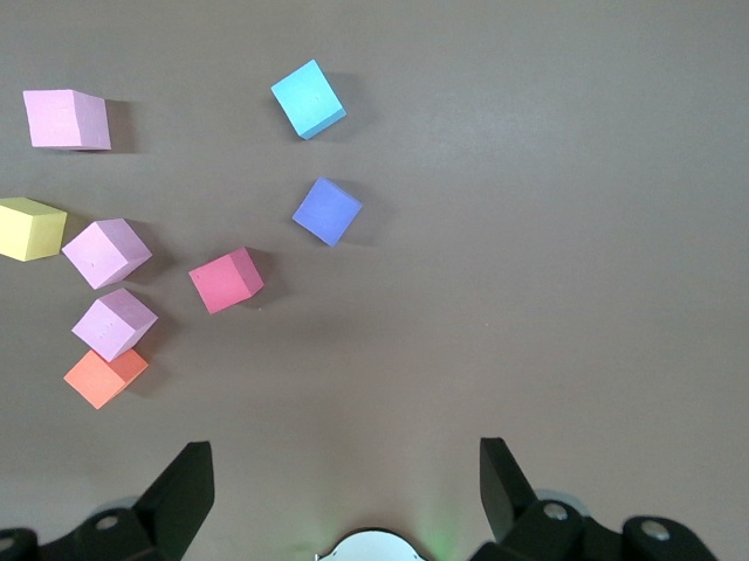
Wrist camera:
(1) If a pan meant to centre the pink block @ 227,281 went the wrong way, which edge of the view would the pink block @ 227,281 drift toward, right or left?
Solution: left
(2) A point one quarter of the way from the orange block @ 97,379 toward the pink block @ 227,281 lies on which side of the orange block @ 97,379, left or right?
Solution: right
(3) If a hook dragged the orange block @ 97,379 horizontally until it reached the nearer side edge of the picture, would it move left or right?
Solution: left
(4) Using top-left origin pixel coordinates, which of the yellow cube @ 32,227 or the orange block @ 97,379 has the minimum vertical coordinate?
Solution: the yellow cube
